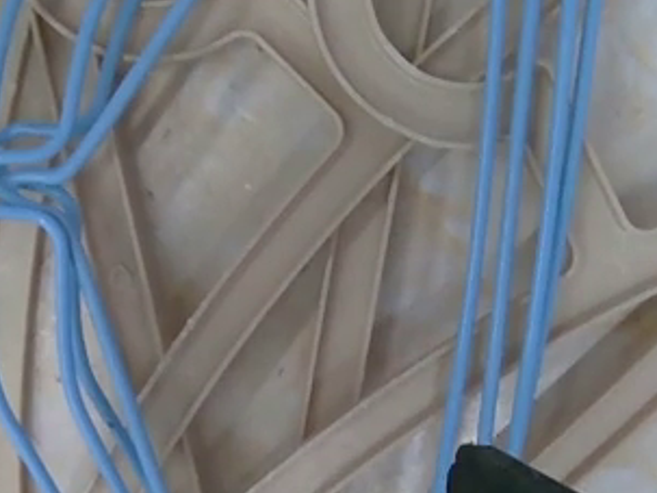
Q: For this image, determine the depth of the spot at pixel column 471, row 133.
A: 25.9 centimetres
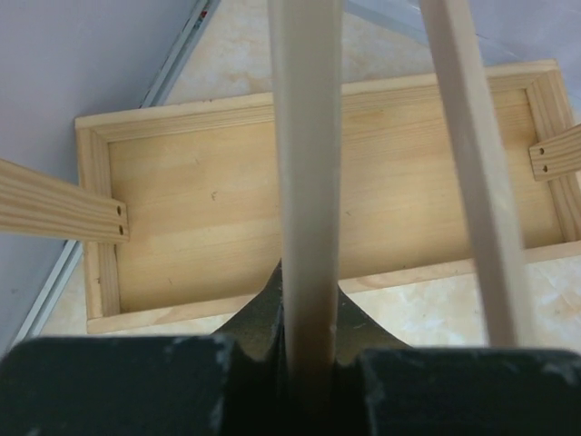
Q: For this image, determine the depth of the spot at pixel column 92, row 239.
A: 37.0 centimetres
